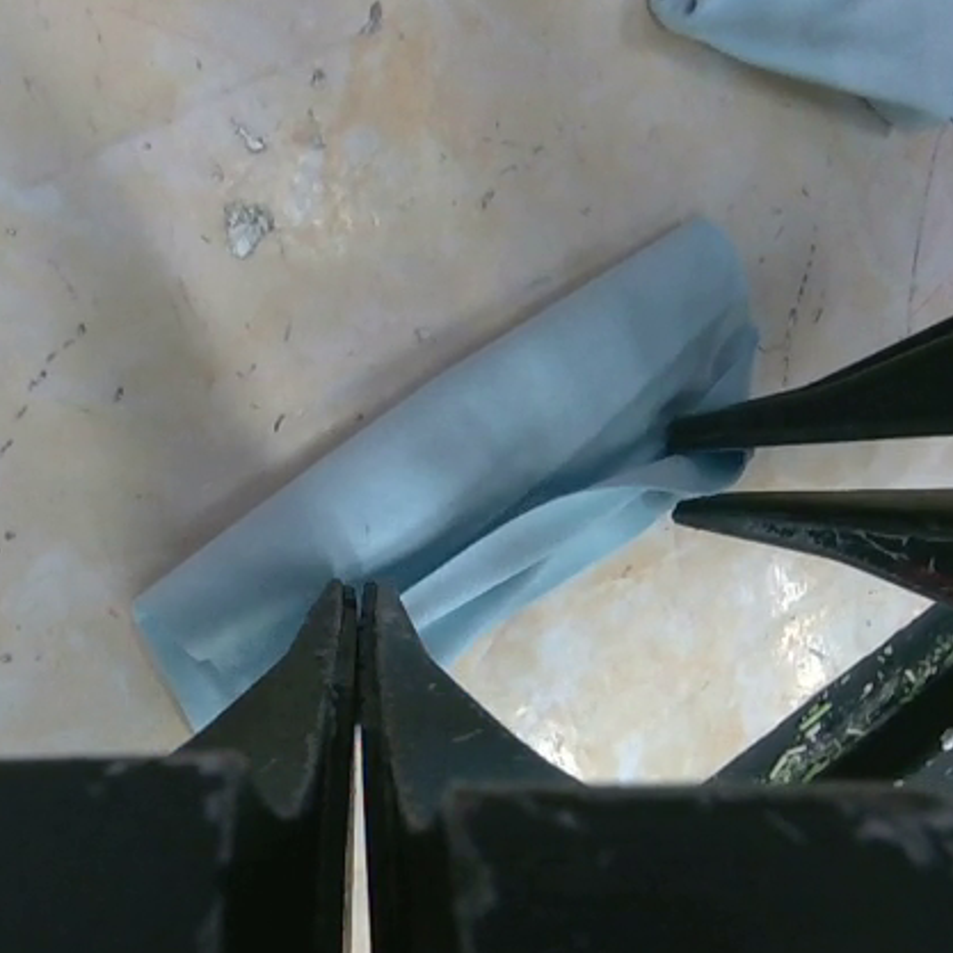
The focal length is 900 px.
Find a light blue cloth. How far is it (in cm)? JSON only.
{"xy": [519, 467], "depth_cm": 17.4}
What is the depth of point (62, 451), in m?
0.149
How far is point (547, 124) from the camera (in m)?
0.172
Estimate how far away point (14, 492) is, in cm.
14.7
